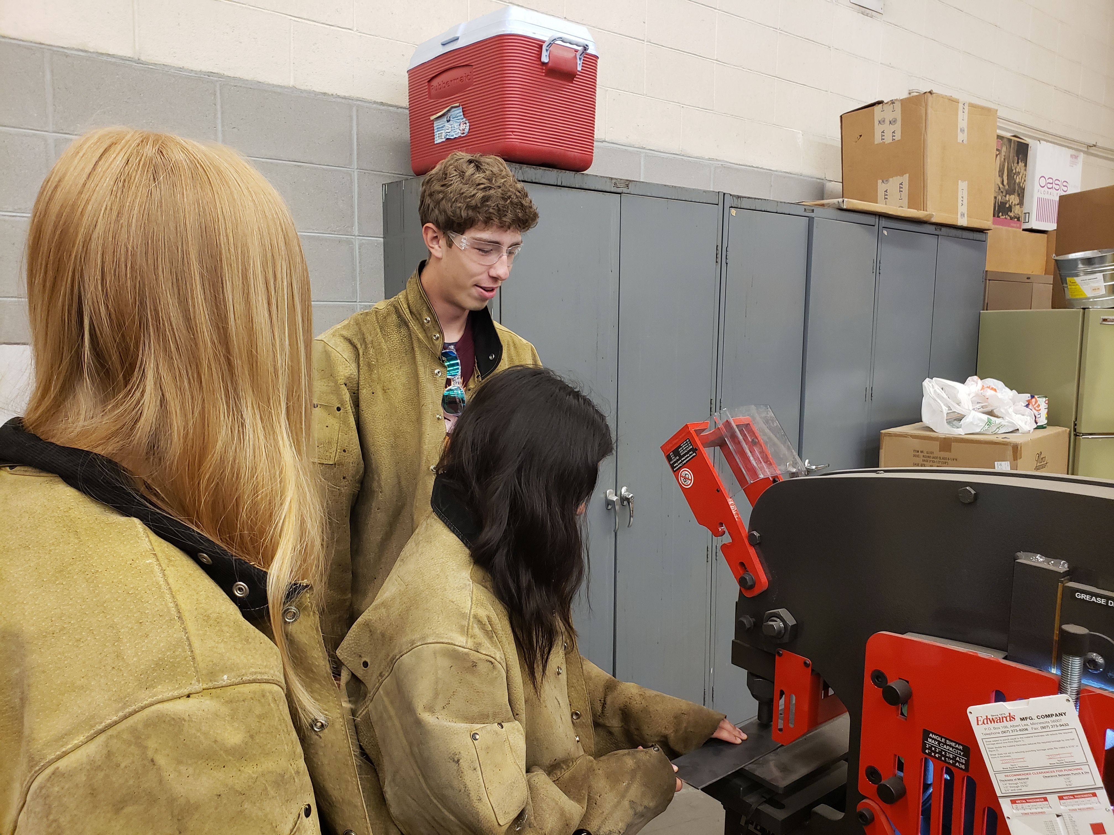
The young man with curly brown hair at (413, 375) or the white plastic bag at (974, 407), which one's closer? The young man with curly brown hair.
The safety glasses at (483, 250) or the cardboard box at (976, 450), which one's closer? The safety glasses.
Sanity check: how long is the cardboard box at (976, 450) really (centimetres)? 54.5 cm.
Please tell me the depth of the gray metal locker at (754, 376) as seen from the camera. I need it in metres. 2.754 m.
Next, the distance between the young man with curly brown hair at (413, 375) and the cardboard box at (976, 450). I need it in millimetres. 1766 mm.
